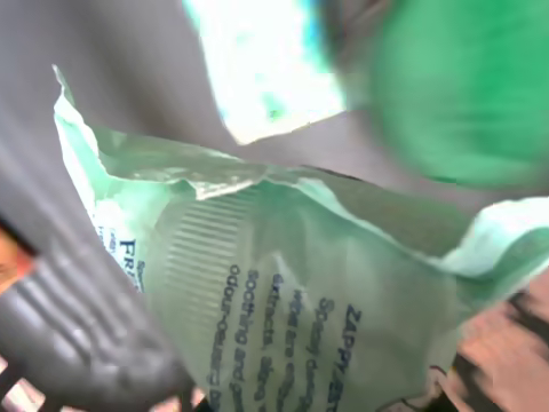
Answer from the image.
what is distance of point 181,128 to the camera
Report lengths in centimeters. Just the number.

18.8

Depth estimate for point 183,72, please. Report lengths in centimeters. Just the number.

17.9

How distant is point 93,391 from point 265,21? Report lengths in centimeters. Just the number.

23.3

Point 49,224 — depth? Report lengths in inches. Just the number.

8.1

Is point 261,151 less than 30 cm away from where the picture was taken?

yep

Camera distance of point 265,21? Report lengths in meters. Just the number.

0.149

